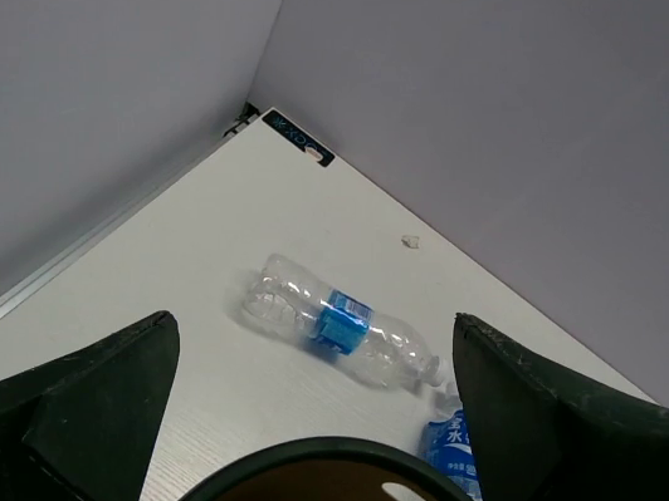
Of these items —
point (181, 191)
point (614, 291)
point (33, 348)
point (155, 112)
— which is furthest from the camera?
point (614, 291)

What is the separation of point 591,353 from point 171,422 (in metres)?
0.590

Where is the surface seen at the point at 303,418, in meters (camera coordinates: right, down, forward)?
(-0.030, 0.165, 0.477)

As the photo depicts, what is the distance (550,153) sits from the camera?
57.3 cm

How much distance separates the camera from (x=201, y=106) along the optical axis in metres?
0.602

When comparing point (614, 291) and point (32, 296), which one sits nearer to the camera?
point (32, 296)

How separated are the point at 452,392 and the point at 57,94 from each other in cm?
47.3

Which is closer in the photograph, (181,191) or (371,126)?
(181,191)

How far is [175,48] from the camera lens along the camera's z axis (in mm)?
467

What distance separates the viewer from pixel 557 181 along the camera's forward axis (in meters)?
0.587

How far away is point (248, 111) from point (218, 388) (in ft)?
1.448

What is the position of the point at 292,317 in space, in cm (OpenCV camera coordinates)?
(-4.4, 7.0, 51.7)

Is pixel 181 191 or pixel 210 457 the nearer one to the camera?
pixel 210 457

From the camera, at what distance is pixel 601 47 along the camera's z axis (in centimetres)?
48.8

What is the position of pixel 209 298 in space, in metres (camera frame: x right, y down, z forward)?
(-0.129, 0.049, 0.506)

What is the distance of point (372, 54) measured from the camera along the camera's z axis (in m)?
0.598

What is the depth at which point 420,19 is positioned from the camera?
0.549 meters

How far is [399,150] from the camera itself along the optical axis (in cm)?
66.1

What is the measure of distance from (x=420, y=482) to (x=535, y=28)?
0.463 meters

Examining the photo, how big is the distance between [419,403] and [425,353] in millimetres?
60

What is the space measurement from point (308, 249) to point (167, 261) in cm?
16.6

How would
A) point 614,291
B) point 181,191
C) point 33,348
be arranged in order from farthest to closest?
1. point 614,291
2. point 181,191
3. point 33,348

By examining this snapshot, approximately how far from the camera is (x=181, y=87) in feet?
1.727
